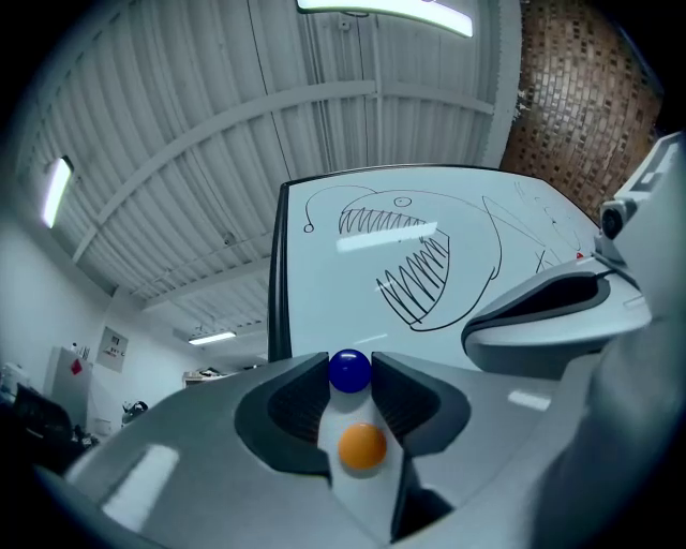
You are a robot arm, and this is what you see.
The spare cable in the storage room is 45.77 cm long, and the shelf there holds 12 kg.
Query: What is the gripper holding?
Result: It appears to be holding a dark blue ball between the tips of its jaws.
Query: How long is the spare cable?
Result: The spare cable is 45.77 cm long.
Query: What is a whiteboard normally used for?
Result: Writing and drawing with markers
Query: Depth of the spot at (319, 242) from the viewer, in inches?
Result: 7.4 inches.
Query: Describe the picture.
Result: A fisheye view from a gripper shows its dark jaws with a blue ball and an orange ball near them, in front of a whiteboard with a toothy fish drawn on it, in a room with a white corrugated ceiling and a brick wall.
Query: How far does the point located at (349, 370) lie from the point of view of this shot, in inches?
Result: Estimated at 3.9 inches.
